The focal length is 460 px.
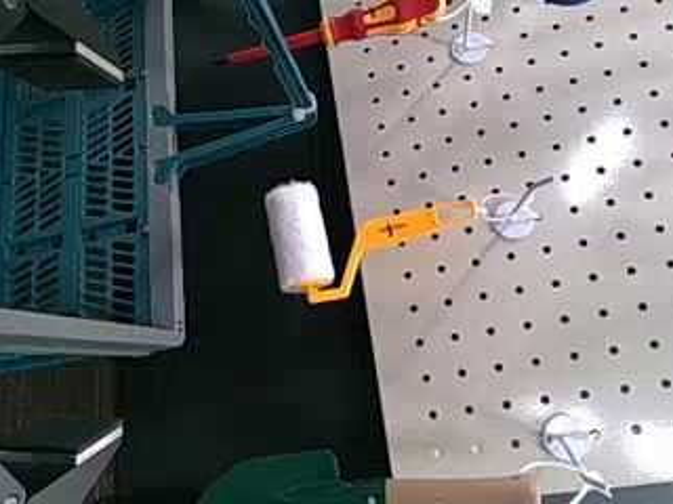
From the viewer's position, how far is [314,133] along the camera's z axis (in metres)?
0.460

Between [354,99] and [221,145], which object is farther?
[354,99]

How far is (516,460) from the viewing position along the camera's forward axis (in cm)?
34.0

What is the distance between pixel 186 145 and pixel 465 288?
320 mm

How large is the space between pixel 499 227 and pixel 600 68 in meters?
0.172

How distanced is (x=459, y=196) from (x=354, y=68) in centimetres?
17.1

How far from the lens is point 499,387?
355 millimetres

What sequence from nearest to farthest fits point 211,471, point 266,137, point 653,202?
point 266,137 < point 653,202 < point 211,471

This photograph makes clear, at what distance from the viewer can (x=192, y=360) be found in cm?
43.8

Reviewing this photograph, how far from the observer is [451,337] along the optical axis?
375 mm

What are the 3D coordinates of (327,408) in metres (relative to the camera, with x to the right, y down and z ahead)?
(-0.008, 0.138, 0.398)

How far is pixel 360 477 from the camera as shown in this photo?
1.242 feet

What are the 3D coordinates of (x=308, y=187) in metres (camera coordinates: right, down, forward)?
(-0.022, -0.049, 0.350)

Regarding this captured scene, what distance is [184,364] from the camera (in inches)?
17.29

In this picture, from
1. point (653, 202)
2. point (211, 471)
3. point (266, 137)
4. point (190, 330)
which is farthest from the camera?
point (190, 330)

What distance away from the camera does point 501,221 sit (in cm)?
38.1

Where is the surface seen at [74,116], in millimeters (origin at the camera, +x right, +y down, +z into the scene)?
(-207, -108, 363)

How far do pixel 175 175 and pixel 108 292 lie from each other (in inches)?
3.77

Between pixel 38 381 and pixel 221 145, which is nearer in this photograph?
pixel 221 145

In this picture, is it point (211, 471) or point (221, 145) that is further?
point (211, 471)

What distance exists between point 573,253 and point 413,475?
8.67 inches

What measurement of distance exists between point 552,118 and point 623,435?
26.3cm

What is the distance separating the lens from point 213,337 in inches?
17.25
